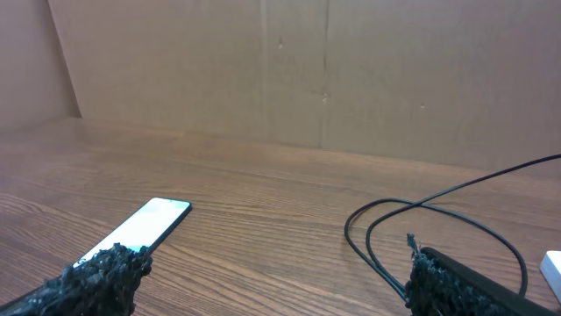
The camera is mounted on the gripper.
Operator: What's the z-distance of point x=519, y=20 from the camera?
Robot: ~44.7 centimetres
Operator: At what distance from the camera does point x=372, y=15 appear?
Robot: ~51.9 centimetres
Operator: Is point x=356, y=296 located more distant from the camera compared to point x=181, y=101?
Robot: no
Operator: Is point x=443, y=47 out past 110 centimetres from the camera?
Robot: no
